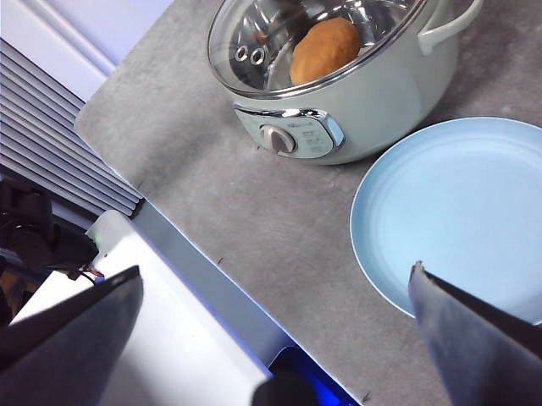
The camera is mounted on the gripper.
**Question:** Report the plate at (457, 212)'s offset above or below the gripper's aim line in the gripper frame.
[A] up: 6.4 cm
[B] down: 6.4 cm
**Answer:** [B] down: 6.4 cm

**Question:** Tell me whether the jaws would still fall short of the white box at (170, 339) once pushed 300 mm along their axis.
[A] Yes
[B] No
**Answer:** [B] No

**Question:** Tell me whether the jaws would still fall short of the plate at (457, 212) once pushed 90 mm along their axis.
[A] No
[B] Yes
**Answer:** [B] Yes

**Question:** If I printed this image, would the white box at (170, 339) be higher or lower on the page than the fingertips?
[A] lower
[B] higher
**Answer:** [A] lower

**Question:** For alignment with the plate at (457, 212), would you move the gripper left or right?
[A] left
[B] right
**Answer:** [B] right

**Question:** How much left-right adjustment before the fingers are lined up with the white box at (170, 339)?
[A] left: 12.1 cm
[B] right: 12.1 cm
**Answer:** [A] left: 12.1 cm

